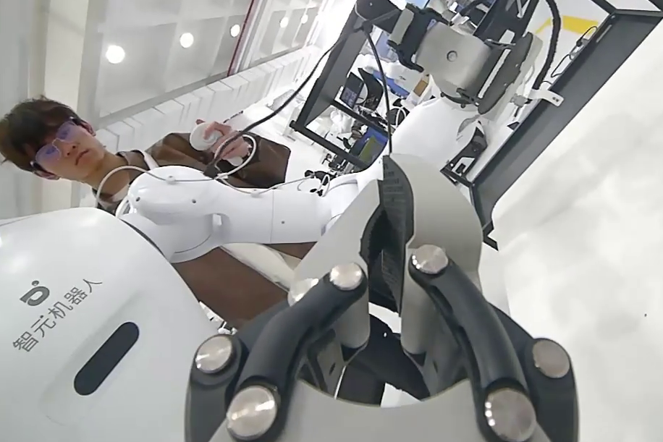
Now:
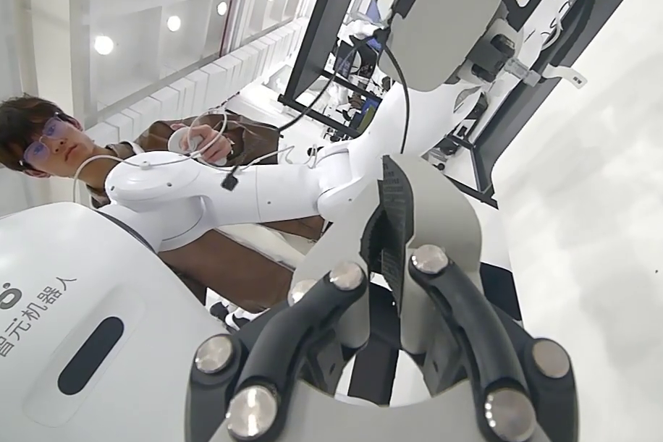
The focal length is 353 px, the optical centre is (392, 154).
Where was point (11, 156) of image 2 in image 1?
[22, 156]
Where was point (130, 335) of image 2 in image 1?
[144, 341]
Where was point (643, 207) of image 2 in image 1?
[633, 254]
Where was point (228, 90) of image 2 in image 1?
[232, 109]
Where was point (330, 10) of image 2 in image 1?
[347, 45]
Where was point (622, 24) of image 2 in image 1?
[619, 84]
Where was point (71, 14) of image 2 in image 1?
[87, 22]
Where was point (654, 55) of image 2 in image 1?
[647, 115]
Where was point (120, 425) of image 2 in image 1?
[127, 430]
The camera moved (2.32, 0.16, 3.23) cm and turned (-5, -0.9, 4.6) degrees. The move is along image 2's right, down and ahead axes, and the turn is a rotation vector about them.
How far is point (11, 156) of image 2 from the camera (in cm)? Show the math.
Match in image 1: (22, 156)
Lens distortion: too large to triangulate
Depth: about 78.1 cm
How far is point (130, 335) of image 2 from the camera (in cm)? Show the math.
Match in image 1: (144, 341)
Lens distortion: small
With the camera's turn undone = (144, 341) rotated by (5, 0.9, -4.6) degrees = (176, 319)
Parallax in x = 176 - 130 = 46 px
Pixels from centre = 176 - 392 = -216 px
Depth = (focal length * move right - pixels from centre * move ahead) / parallax = (353 * 2.32 - (-216) * 3.23) / 46 = (818.96 - (-697.68)) / 46 = 1516.64 / 46 = 33.0 cm
